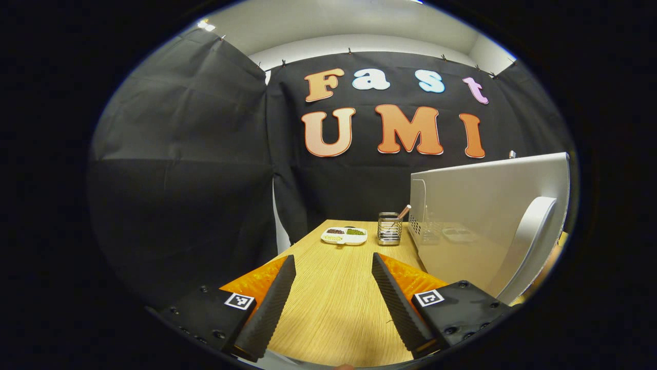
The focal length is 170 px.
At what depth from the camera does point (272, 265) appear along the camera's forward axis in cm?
11.8

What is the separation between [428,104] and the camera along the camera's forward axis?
71.4 cm

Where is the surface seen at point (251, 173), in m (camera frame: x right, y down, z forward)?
(-0.407, -0.085, 0.809)

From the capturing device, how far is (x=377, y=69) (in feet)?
2.600

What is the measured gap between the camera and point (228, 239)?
63.6 cm

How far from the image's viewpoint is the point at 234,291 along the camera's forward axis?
0.240 ft

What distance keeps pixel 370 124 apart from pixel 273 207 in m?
0.814

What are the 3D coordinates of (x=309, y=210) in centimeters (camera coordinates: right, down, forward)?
(-12.0, 16.9, 107.4)

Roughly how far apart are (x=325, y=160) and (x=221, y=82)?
2.638 feet

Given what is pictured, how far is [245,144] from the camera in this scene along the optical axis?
2.556 ft

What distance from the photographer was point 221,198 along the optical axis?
615 mm

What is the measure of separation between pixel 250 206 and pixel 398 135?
90.2 cm

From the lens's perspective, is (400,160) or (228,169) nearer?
(228,169)

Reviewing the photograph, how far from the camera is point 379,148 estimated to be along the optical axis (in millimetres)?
831

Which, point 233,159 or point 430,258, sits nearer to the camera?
point 430,258

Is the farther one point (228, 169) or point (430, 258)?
point (228, 169)

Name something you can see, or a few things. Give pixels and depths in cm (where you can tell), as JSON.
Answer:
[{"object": "microwave oven", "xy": [487, 206]}, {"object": "white divided dish", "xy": [344, 235], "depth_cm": 57.7}, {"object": "wooden table", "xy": [333, 293], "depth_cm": 25.1}, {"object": "curved handle", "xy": [528, 246]}, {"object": "wire-mesh holder", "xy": [390, 228]}]

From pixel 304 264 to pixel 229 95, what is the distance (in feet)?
3.152
